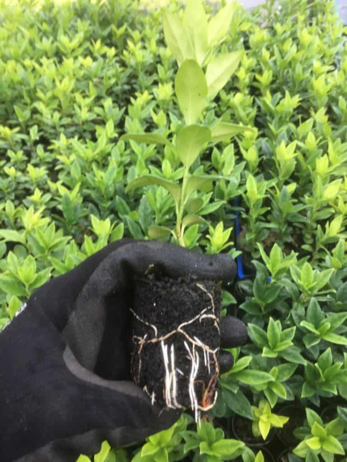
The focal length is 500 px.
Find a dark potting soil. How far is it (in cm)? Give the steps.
Location: (167, 338)
Endpoints: (174, 279), (176, 406)
Span in the image = √((176 - 174)² + (406 - 279)²) = 127 px
Real span ≈ 6.3 cm
Depth = focal length × real span / span in the image = 500 × 6.3 / 127 = 24.8 cm
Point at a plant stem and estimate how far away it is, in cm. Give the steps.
Location: (181, 208)
Endpoints: (179, 244), (186, 167)
Span in the image = √((186 - 179)² + (244 - 167)²) = 77 px
Real span ≈ 4.5 cm
Depth = focal length × real span / span in the image = 500 × 4.5 / 77 = 29.2 cm
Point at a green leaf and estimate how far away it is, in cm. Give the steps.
Location: (191, 90)
Endpoints: (189, 59), (192, 123)
Span in the image = √((192 - 189)² + (123 - 59)²) = 64 px
Real span ≈ 3.2 cm
Depth = focal length × real span / span in the image = 500 × 3.2 / 64 = 25.0 cm
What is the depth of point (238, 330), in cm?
27.7
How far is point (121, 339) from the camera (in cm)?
27.7
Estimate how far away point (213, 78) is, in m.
0.278
